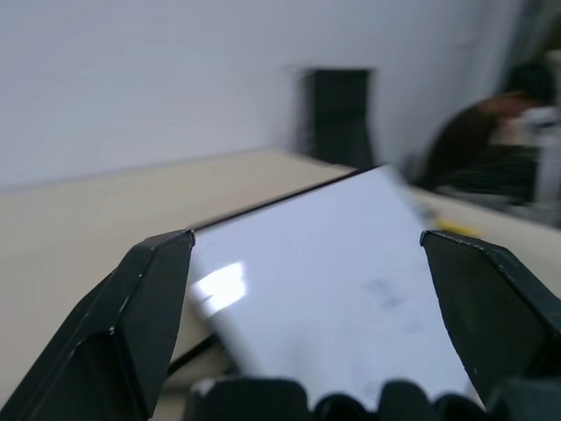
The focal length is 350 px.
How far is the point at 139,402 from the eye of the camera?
0.216ft

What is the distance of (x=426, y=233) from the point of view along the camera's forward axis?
104 mm

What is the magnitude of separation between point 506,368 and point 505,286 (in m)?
0.016

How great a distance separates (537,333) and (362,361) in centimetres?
18.6

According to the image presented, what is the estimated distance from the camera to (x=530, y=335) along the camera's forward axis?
2.43 inches

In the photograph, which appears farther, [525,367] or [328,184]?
[328,184]

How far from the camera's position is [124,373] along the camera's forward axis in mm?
61

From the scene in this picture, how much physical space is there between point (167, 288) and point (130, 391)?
22 millimetres

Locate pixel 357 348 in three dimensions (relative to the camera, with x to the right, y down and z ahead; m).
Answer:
(0.052, 0.092, 0.233)

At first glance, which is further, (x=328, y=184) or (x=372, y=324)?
(x=328, y=184)

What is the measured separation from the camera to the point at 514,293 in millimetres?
66

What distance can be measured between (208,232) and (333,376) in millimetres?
116

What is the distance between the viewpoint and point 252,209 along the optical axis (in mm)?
247

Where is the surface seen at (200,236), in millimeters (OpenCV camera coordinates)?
(-48, 14, 205)

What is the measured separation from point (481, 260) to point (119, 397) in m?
0.079

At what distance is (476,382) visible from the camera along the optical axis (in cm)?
7.6

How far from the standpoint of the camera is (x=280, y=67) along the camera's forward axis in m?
0.876

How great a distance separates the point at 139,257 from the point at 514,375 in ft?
0.255

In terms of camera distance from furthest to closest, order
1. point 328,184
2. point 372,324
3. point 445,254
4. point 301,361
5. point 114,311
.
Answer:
point 328,184
point 372,324
point 301,361
point 445,254
point 114,311

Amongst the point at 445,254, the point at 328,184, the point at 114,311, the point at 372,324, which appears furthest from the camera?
the point at 328,184

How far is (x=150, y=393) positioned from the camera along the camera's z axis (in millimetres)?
69

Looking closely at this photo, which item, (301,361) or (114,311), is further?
(301,361)

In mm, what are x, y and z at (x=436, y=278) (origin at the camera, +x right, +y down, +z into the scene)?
(43, 18, 96)
